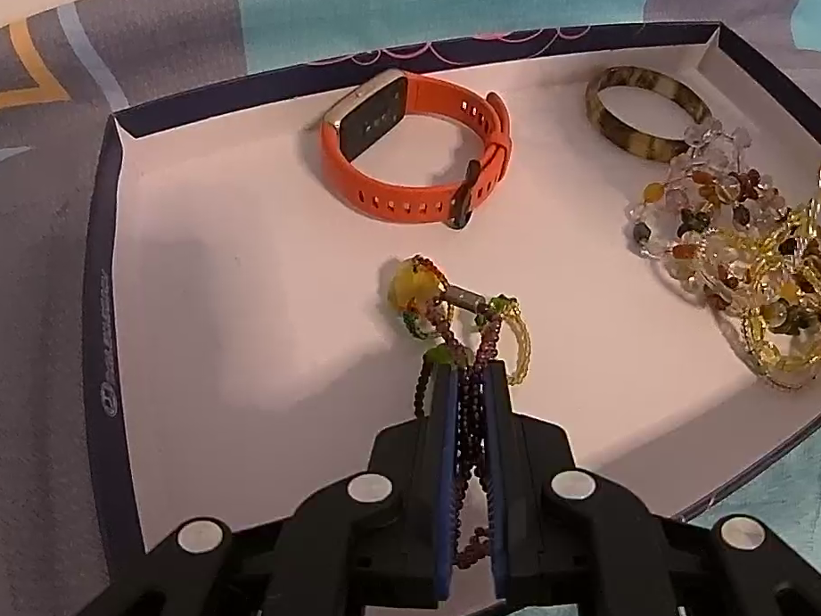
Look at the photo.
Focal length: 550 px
- What does the orange watch located at column 373, row 110 measure across in cm?
- Probably around 6.5 centimetres.
- Can you tell how far the orange watch located at column 373, row 110 is from the camera in cm?
- That's 19.5 centimetres.
